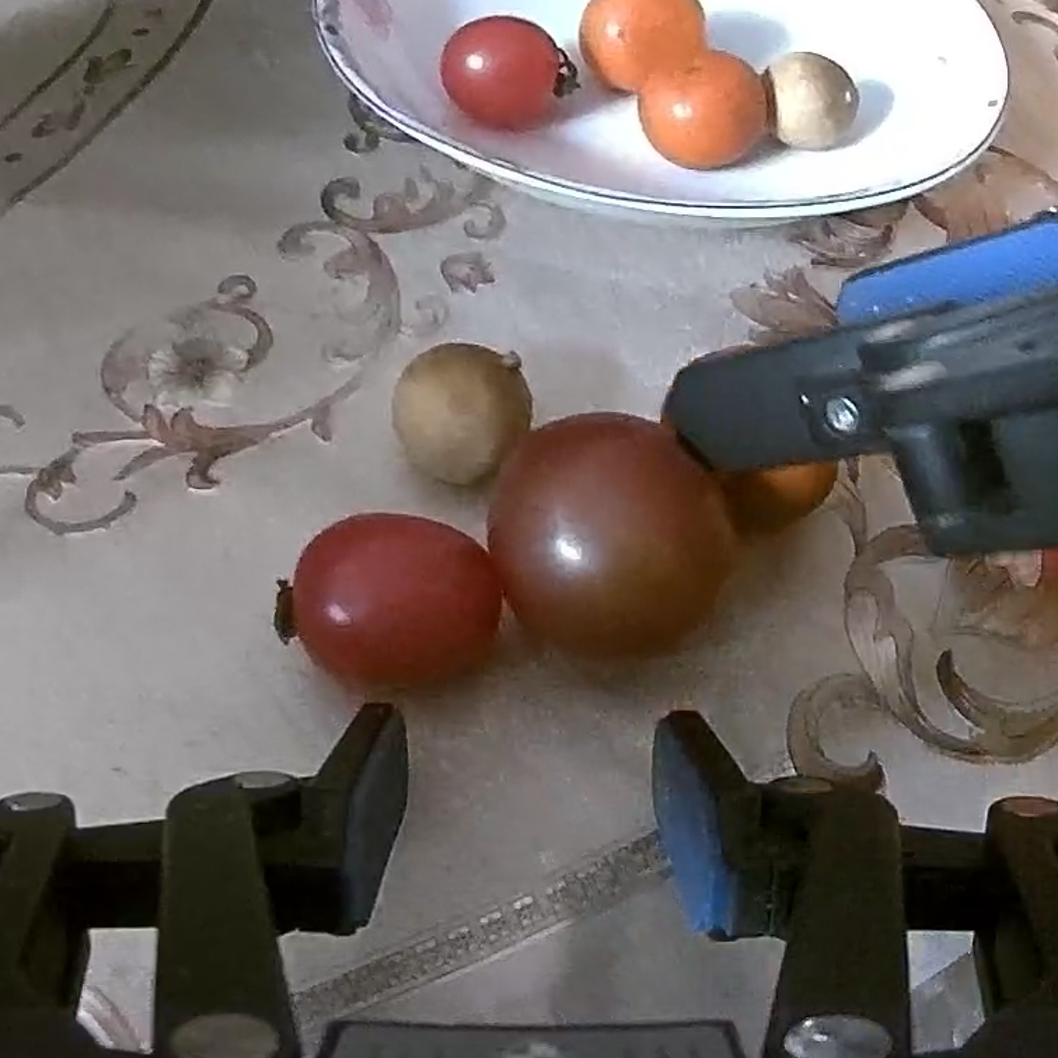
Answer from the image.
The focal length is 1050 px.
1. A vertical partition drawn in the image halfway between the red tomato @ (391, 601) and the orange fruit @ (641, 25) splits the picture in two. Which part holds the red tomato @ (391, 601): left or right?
left
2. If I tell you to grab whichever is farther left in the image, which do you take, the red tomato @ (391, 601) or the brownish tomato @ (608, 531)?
the red tomato
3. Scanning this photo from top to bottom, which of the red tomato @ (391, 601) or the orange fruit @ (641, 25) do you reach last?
the red tomato
